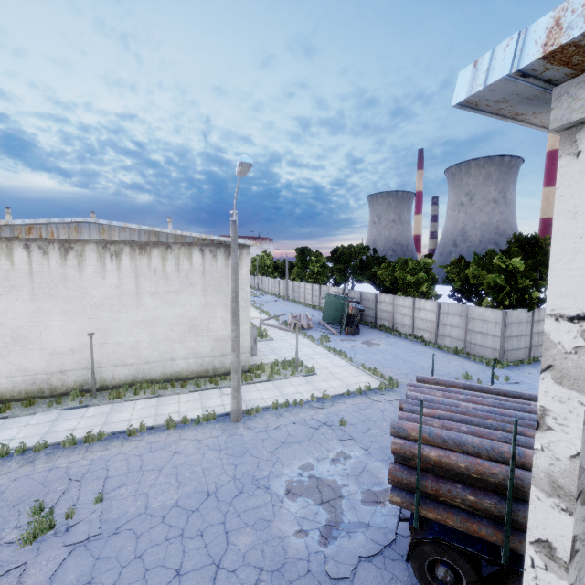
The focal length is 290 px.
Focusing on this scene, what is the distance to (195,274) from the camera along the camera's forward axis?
16.8 metres

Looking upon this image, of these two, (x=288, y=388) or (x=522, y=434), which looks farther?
(x=288, y=388)

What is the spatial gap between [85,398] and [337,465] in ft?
42.7

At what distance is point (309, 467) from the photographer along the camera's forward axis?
9797 millimetres

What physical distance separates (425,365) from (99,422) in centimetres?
1897

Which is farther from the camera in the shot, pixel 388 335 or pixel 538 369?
pixel 388 335

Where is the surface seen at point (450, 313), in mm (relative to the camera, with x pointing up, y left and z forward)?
(-1709, -13106, 24312)

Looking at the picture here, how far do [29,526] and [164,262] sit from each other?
1157cm

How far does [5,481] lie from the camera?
9.11 m

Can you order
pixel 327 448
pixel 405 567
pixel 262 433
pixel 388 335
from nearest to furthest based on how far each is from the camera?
pixel 405 567
pixel 327 448
pixel 262 433
pixel 388 335

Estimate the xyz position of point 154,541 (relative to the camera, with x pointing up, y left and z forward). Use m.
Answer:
(-6.08, 3.38, 7.14)

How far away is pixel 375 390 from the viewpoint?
1588 cm

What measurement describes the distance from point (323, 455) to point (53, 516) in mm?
7902

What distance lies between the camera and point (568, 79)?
2014 mm

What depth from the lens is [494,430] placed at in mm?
5773

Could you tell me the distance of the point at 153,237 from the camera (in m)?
15.9

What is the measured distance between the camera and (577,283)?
220cm

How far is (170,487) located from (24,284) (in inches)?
484

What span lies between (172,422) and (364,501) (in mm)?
7978

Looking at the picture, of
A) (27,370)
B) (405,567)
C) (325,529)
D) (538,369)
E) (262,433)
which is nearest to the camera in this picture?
(405,567)

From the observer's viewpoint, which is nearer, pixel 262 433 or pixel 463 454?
pixel 463 454

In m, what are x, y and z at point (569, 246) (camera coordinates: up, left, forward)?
(0.35, -2.12, 2.23)

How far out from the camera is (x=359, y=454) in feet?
34.4
